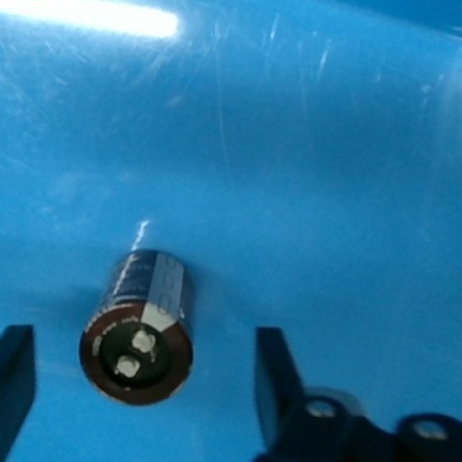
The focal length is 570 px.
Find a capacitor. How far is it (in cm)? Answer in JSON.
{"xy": [136, 347], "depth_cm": 14.9}
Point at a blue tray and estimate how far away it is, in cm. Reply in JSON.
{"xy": [29, 43], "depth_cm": 17.6}
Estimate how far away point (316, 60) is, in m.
0.17
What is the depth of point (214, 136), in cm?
17.9
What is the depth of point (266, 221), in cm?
18.3
